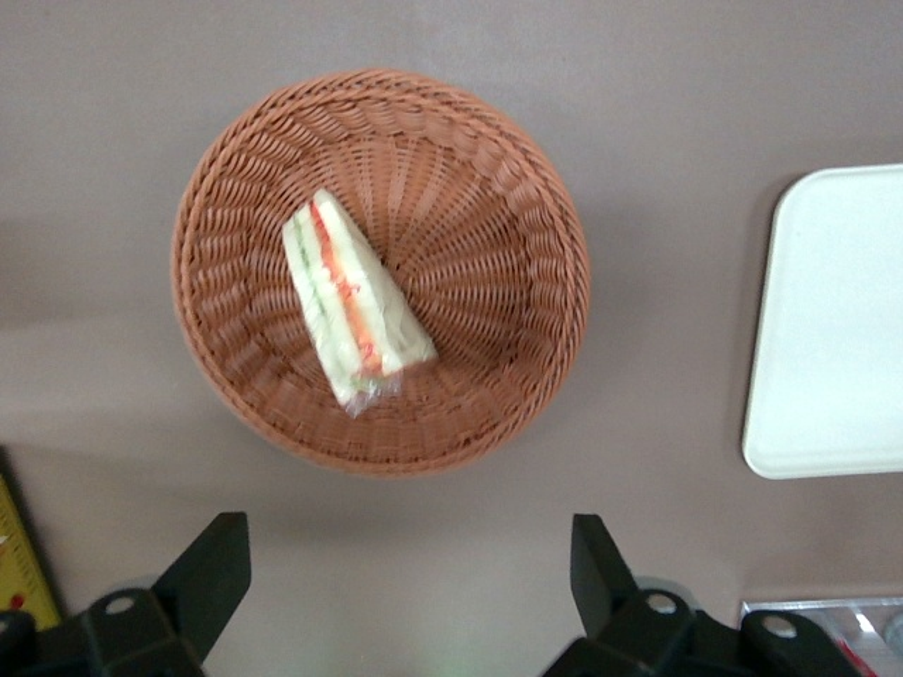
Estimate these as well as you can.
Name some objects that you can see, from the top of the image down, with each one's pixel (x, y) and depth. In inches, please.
- brown wicker basket: [483, 237]; 16.0 in
- wrapped sandwich: [363, 332]; 13.1 in
- white rectangular tray: [826, 398]; 18.5 in

